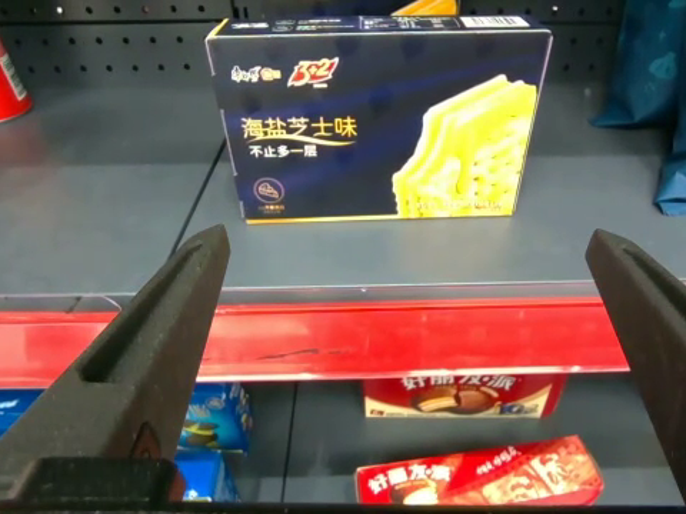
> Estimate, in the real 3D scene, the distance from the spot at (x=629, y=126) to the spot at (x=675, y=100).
4.2 cm
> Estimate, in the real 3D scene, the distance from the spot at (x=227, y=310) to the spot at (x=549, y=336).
19.5 cm
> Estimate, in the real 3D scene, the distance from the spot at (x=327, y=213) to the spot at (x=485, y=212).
11.6 cm
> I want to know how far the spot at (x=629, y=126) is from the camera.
43.1 cm
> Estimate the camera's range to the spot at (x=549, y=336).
27.4 cm
